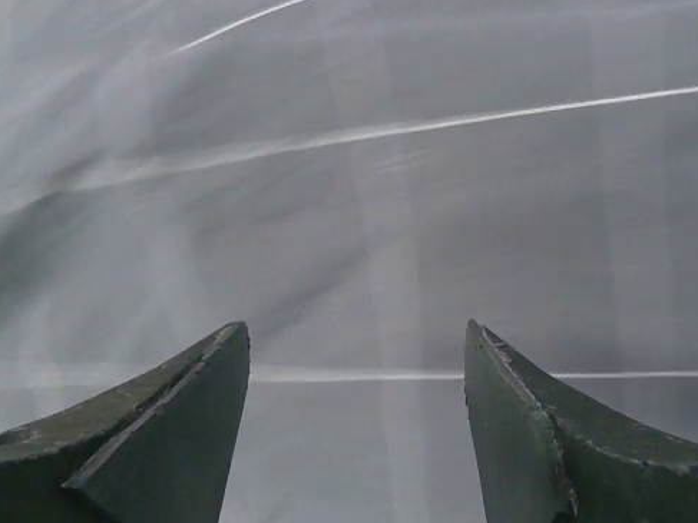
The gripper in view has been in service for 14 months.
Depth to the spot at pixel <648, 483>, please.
About 4.7 centimetres.
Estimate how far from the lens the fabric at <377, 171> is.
About 22.3 centimetres.
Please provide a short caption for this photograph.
Gripper fingers above a creased grey surface
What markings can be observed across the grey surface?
The grey surface bears pale crease lines.
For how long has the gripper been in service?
The gripper has been in service for 14 months.
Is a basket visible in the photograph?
No, there is no basket in view.
